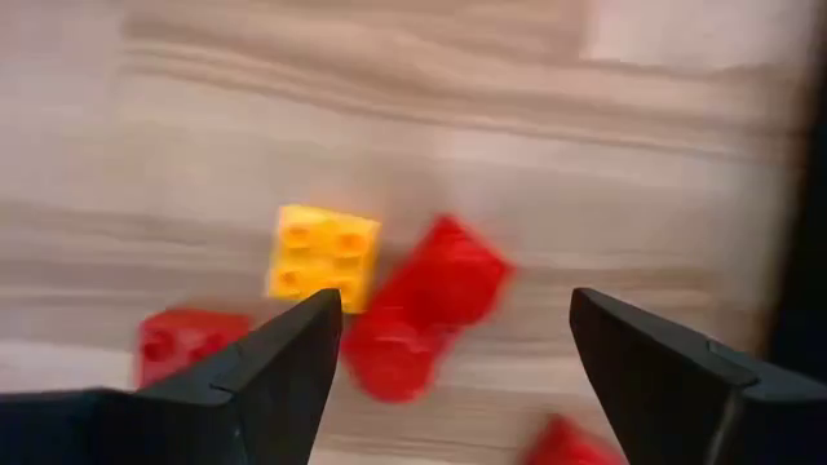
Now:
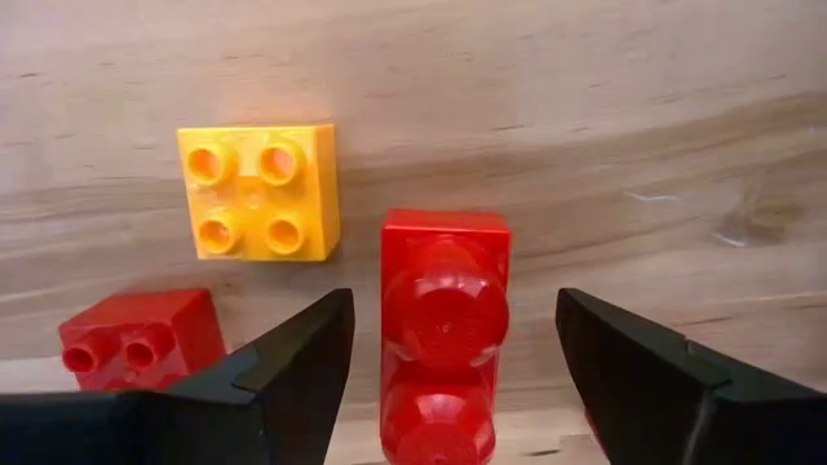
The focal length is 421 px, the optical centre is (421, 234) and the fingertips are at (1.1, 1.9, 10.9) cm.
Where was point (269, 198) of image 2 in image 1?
[331, 264]
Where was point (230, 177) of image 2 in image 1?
[310, 246]
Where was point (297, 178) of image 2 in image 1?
[354, 256]
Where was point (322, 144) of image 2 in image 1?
[373, 235]
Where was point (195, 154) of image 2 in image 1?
[293, 226]
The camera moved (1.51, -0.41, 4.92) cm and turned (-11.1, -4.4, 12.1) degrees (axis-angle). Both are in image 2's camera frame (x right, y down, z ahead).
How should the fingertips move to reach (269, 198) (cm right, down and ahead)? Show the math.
Same point in image 1: (331, 264)
Lens distortion: small
Without the rotation = (331, 264) rotated by (11.1, 4.4, -12.1) degrees = (364, 198)
Shift in x = 364 − 269 = 95 px
Pixels from centre = 364 − 421 = -57 px
Depth = (focal length × move right − pixels from centre × move ahead) ÷ shift = (421 × 1.51 − (-57) × 4.92) ÷ 95 = (635.71 − (-280.44)) ÷ 95 = 916.15 ÷ 95 = 9.6 cm
Right of the camera = (x − centre x) × depth ÷ focal length = (269 − 421) × 9.6 ÷ 421 = -3.5 cm
Down from the camera = (y − centre y) × depth ÷ focal length = (198 − 234) × 9.6 ÷ 421 = -0.8 cm
From the fingertips = (right, down, depth) − fingertips = (-3.5, -0.8, 9.6) − (1.1, 1.9, 10.9) = (-4.6, -2.7, -1.3) cm
Between the fingers? no
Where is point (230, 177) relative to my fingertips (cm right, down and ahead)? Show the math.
Same point in image 1: (310, 246)
Lens distortion: small
Without the rotation = (310, 246) rotated by (11.1, 4.4, -12.1) degrees = (339, 184)
Shift in x = 339 − 230 = 109 px
Pixels from centre = 339 − 421 = -82 px
Depth = (focal length × move right − pixels from centre × move ahead) ÷ shift = (421 × 1.51 − (-82) × 4.92) ÷ 109 = (635.71 − (-403.44)) ÷ 109 = 1039.15 ÷ 109 = 9.5 cm
Right of the camera = (x − centre x) × depth ÷ focal length = (230 − 421) × 9.5 ÷ 421 = -4.3 cm
Down from the camera = (y − centre y) × depth ÷ focal length = (177 − 234) × 9.5 ÷ 421 = -1.3 cm
From the fingertips = (right, down, depth) − fingertips = (-4.3, -1.3, 9.5) − (1.1, 1.9, 10.9) = (-5.4, -3.2, -1.4) cm
Between the fingers? no
